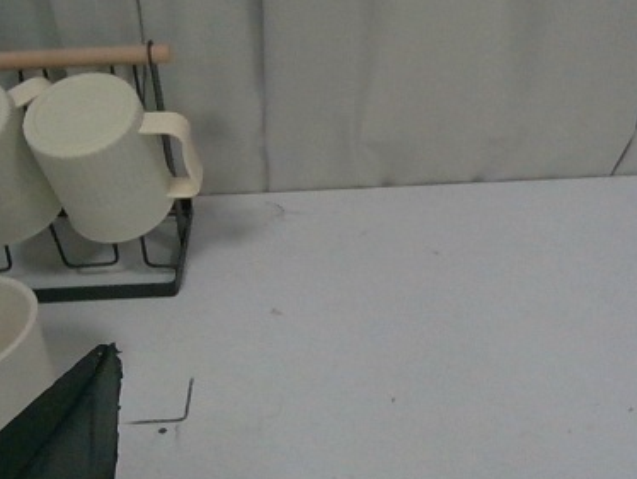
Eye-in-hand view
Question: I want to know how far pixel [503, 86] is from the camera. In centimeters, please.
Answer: The depth is 57.1 cm.

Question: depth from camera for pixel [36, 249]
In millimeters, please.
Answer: About 550 mm.

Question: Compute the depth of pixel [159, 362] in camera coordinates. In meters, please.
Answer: Close to 0.463 m.

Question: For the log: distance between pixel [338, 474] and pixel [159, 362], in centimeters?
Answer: Roughly 14.9 cm in a straight line.

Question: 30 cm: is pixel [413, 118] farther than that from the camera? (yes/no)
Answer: yes

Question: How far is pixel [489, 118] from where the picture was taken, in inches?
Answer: Somewhere near 23.3 in.

